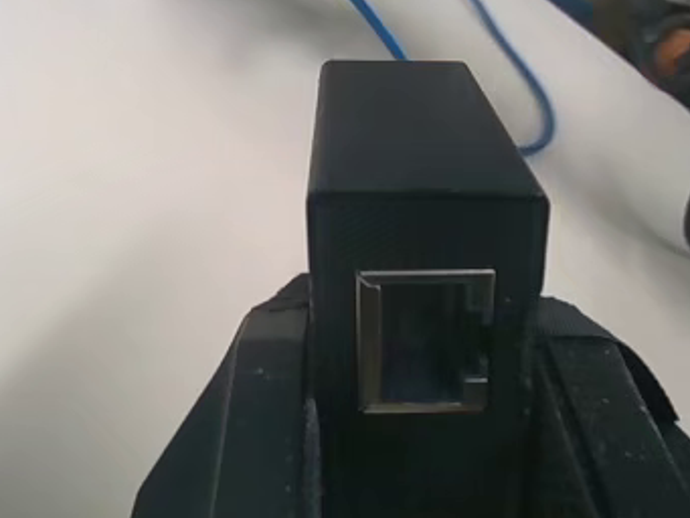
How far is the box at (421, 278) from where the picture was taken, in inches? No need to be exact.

3 inches

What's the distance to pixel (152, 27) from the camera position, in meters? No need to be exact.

0.29 meters

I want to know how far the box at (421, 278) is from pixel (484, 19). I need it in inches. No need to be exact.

18 inches

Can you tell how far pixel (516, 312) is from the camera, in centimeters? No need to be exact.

7 centimeters

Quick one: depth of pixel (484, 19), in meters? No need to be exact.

0.49 meters

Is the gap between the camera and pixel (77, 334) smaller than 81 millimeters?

No

